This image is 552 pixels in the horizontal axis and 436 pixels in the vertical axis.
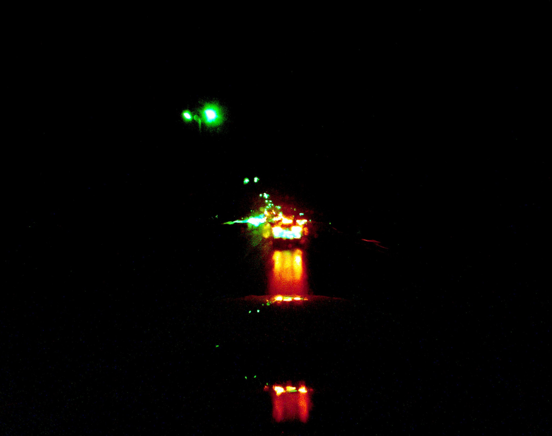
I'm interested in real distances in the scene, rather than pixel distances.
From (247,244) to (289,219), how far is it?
114 inches

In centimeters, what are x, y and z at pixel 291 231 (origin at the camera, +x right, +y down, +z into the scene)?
(63, 79, 1159)

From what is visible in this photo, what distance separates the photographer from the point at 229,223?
26205 millimetres

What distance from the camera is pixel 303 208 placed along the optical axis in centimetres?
7390

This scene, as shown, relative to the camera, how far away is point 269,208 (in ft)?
254

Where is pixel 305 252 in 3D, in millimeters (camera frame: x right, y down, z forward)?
(1106, 1561, 9058)

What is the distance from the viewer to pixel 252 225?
40616 millimetres

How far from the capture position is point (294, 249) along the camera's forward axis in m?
11.5

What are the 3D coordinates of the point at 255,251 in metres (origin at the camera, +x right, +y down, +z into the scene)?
(-1.15, 1.58, 9.68)

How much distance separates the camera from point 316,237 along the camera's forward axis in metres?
16.2

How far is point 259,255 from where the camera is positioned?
8.47 meters

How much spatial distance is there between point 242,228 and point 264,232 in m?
46.6

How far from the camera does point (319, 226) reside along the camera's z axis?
1218 inches

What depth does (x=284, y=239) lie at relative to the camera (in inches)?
456
